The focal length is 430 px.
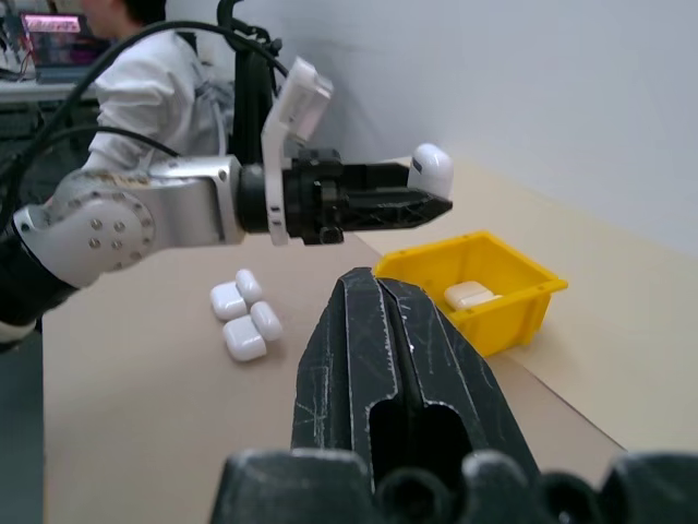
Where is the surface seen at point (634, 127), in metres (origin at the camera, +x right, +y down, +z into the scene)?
(0.409, -0.185, 0.602)

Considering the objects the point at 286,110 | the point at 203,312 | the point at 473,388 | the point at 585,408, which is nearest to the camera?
the point at 473,388

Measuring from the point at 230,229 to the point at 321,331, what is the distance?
22.9cm

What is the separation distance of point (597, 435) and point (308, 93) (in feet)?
1.11

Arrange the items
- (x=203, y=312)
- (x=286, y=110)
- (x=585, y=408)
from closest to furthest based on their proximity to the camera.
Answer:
(x=286, y=110) → (x=585, y=408) → (x=203, y=312)

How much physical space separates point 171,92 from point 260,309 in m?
0.71

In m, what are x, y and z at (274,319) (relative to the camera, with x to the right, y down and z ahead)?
(-0.068, 0.059, 0.412)

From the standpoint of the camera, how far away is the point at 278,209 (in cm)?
27.4

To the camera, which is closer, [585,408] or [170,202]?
[170,202]

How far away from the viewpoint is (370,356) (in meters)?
0.06

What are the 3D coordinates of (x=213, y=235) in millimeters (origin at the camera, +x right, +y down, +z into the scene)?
(-89, -15, 287)

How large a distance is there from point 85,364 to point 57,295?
0.417ft

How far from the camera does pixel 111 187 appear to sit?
25.7 cm

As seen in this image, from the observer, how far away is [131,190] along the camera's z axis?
0.26 meters

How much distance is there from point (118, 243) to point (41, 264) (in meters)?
0.05

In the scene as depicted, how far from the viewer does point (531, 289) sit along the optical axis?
394mm

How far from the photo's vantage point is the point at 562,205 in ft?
2.33

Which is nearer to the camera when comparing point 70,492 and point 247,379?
point 70,492

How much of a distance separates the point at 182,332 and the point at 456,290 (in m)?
0.29

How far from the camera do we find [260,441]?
1.050ft

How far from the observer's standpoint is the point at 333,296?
0.259 ft

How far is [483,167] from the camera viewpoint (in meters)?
0.84

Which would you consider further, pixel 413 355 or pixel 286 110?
pixel 286 110
